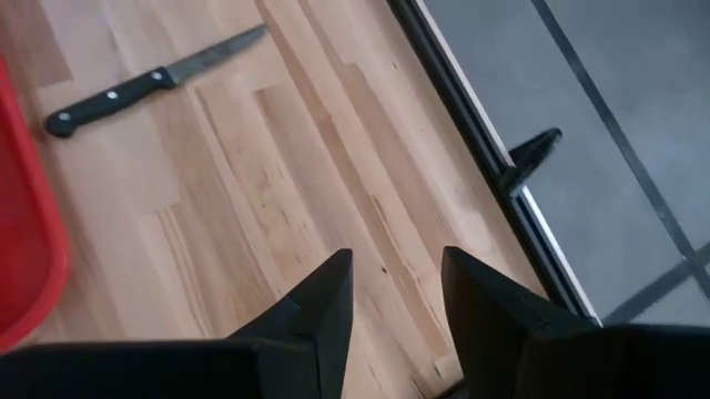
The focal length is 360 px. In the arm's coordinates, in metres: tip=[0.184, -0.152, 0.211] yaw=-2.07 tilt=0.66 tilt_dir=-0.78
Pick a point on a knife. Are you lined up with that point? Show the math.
Knife: pixel (163, 78)
Going straight down, the gripper lands at: (321, 289)
Offset right in the picture ≈ -0.149 m
Offset up in the picture ≈ 0.181 m
Picture right, in the arm's axes = (cos(yaw), sin(yaw)) = (cos(-2.07), sin(-2.07)) = (-0.479, -0.878)
Picture up, in the arm's axes = (-sin(yaw), cos(yaw)) = (0.878, -0.479)
Move = offset right * picture right + offset up * picture up = -0.149 * (-0.479, -0.878) + 0.181 * (0.878, -0.479) = (0.230, 0.044) m
Target = tip + move = (0.184, -0.152) + (0.230, 0.044) = (0.414, -0.108) m
Length of the move = sqrt(0.230^2 + 0.044^2) = 0.234 m
Lined up (within 0.02 m)? 0.234 >= 0.02, so no
